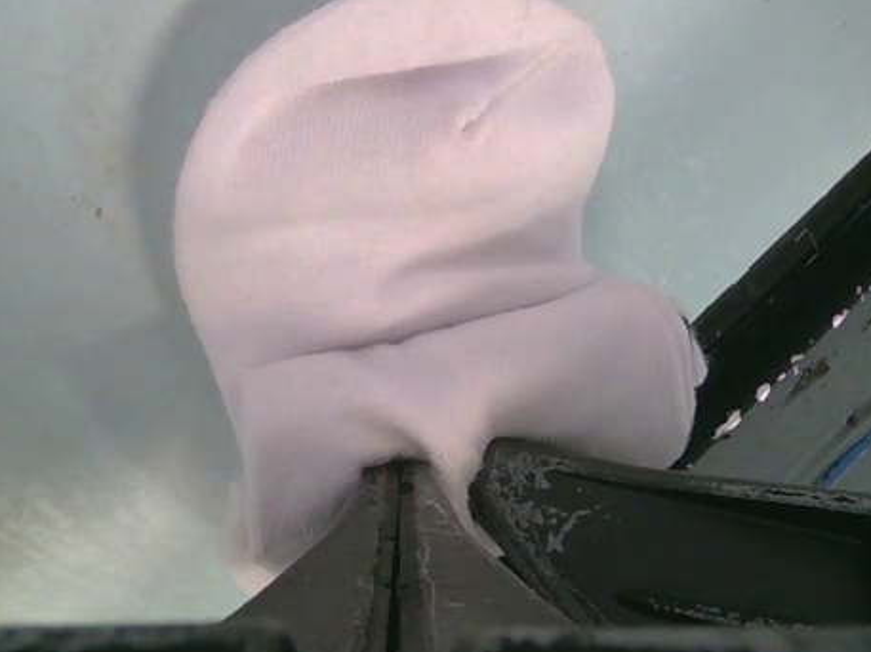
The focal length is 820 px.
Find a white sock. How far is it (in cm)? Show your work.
Location: (418, 328)
Edges: (193, 320), (580, 227)
Size in pixels = √((580 − 193)² + (320 − 227)²) = 398 px
Physical size ≈ 7.4 cm
Depth = focal length × physical size / size in pixels = 820 × 7.4 / 398 = 15.2 cm
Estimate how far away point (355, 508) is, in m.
0.116
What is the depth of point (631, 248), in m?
0.191
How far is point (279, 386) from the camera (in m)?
0.136
